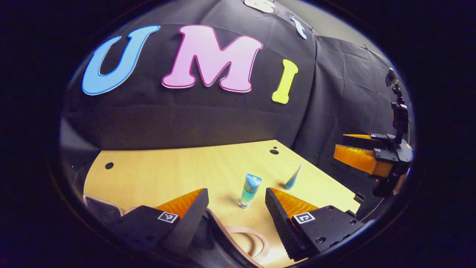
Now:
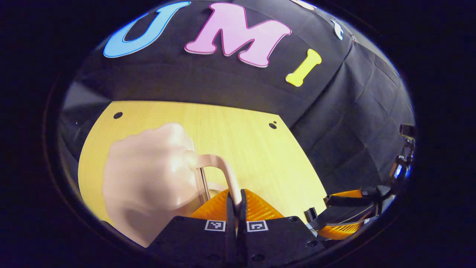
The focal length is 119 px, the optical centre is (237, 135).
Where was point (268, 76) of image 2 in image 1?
[254, 101]
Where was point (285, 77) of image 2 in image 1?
[270, 97]
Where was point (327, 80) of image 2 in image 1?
[309, 88]
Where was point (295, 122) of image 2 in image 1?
[294, 140]
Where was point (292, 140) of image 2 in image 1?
[299, 159]
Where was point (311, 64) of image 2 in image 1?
[291, 76]
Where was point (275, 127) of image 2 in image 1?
[277, 152]
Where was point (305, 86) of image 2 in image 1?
[292, 101]
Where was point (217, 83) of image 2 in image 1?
[205, 120]
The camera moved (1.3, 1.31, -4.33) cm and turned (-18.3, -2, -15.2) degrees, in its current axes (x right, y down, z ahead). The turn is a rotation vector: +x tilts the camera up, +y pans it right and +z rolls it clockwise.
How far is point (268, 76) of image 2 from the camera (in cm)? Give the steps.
Match in image 1: (254, 101)
Lens distortion: too large to triangulate
Depth ≈ 49.3 cm
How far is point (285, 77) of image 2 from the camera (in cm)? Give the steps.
Match in image 1: (270, 97)
Lens distortion: too large to triangulate
Depth ≈ 50.8 cm
